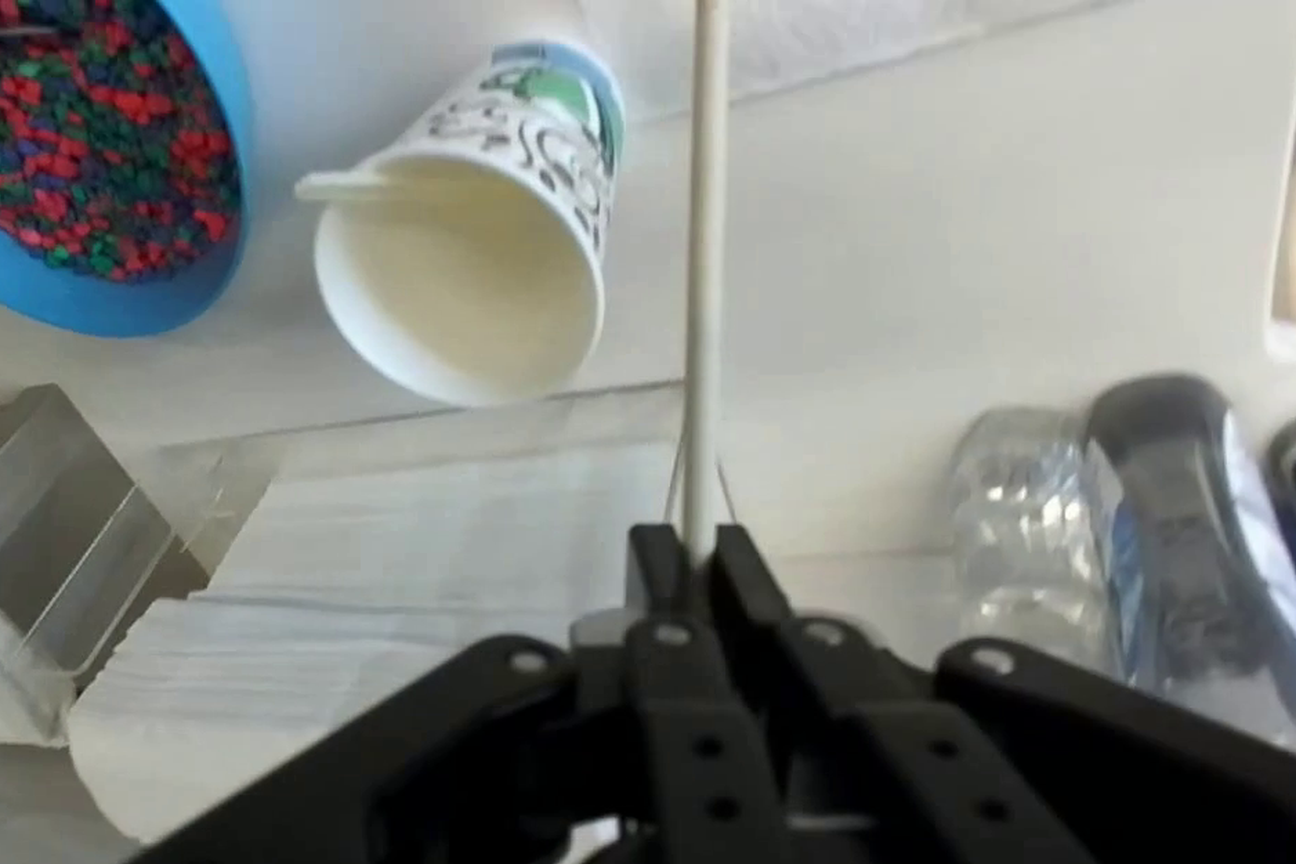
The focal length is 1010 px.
Looking at the picture, what's the actual width of the cup?
[A] 8 cm
[B] 4 cm
Answer: A
From the camera, how far is the cup?
[A] 55 cm
[B] 20 cm
[C] 33 cm
[D] 91 cm
Answer: C
